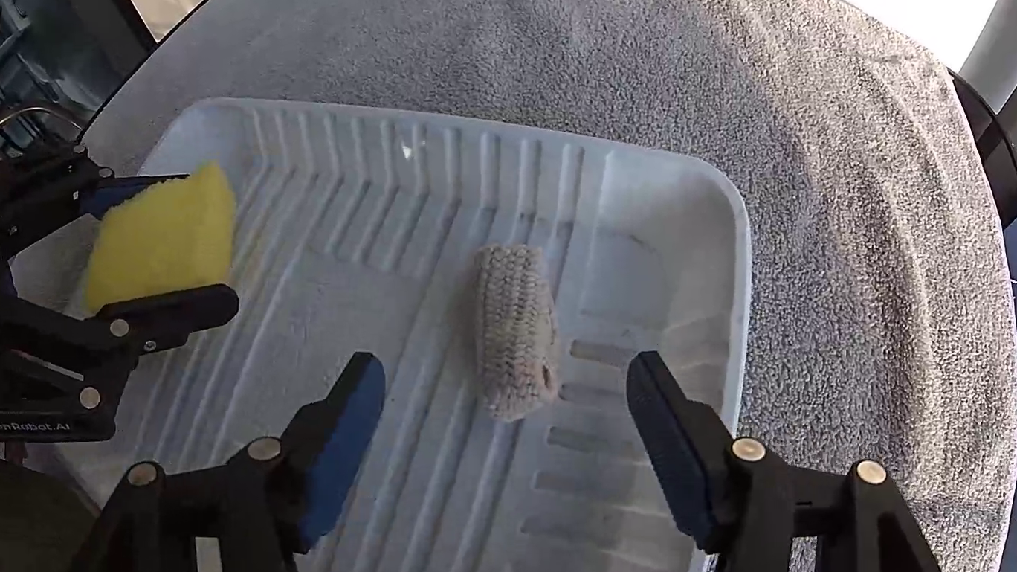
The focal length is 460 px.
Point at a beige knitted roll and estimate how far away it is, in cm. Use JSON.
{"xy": [512, 302], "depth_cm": 13.8}
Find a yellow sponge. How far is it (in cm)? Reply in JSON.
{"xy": [169, 238], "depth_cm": 13.8}
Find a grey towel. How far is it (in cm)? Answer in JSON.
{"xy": [880, 352], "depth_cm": 13.3}
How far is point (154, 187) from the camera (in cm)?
15.0
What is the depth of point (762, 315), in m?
0.150
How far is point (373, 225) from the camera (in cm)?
18.4
